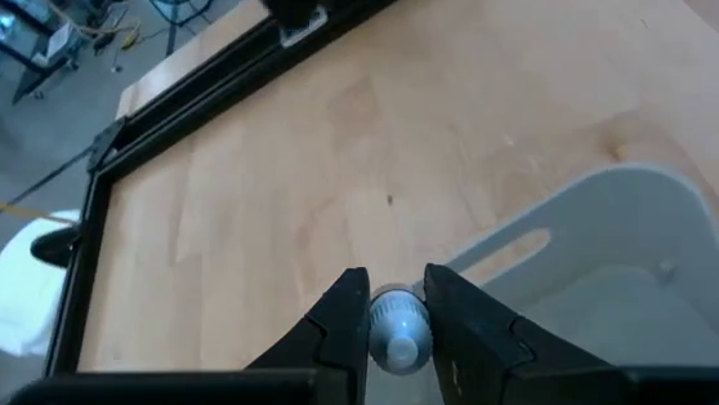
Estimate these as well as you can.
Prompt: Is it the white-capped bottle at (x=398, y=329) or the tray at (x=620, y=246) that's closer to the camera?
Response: The white-capped bottle.

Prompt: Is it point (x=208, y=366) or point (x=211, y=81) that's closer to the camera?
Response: Point (x=208, y=366).

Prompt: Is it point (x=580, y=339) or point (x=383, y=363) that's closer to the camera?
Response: Point (x=383, y=363).

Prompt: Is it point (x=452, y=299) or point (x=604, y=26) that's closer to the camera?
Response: Point (x=452, y=299).

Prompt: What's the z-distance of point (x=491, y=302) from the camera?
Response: 8.2 cm.

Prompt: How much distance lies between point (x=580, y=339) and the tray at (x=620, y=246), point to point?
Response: 4.7 cm.

